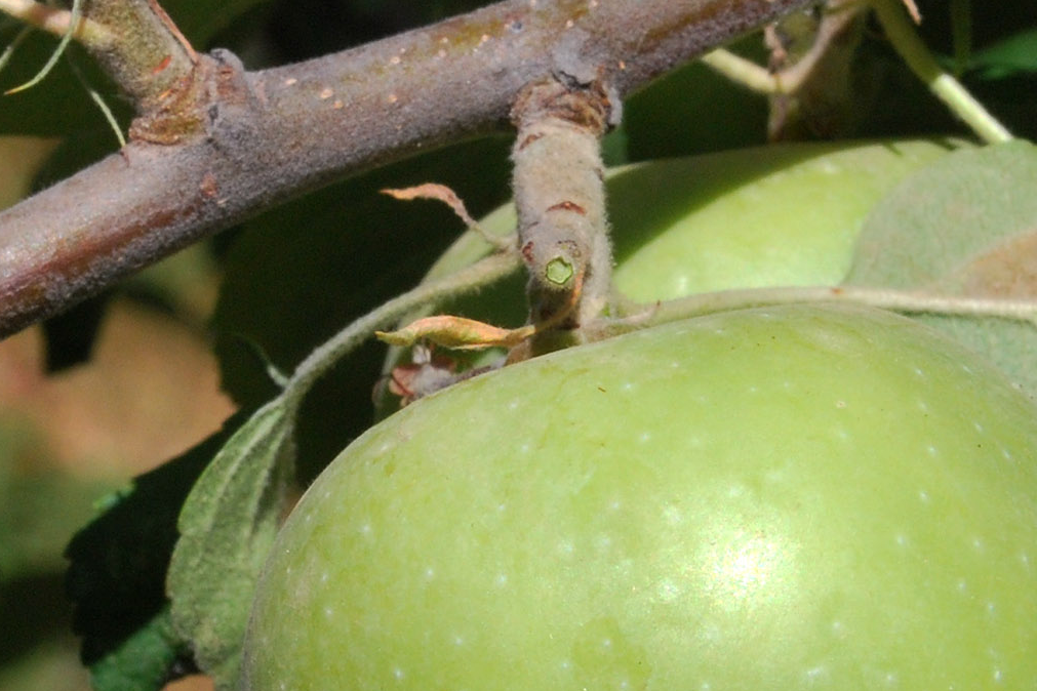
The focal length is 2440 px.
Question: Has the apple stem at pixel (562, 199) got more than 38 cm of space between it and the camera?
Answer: No

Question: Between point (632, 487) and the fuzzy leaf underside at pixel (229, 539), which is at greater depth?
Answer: The fuzzy leaf underside at pixel (229, 539)

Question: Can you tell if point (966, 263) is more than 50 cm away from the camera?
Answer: No

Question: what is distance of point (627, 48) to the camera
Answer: 19.1 cm

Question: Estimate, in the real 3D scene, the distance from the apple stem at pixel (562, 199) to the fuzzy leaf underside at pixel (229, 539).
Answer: 4.4 cm

